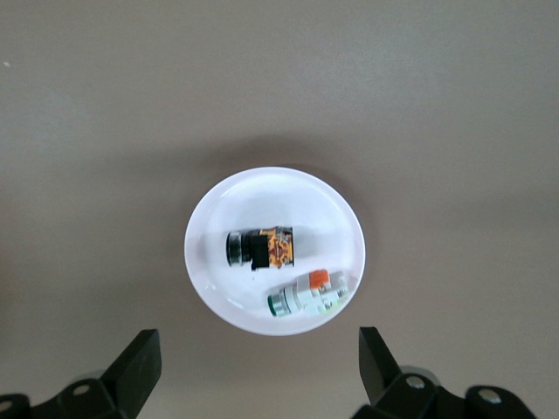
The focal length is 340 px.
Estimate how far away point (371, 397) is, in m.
0.126
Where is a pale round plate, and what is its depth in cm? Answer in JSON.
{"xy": [265, 196], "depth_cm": 34.3}
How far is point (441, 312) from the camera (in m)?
0.371
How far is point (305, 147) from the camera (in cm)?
33.2
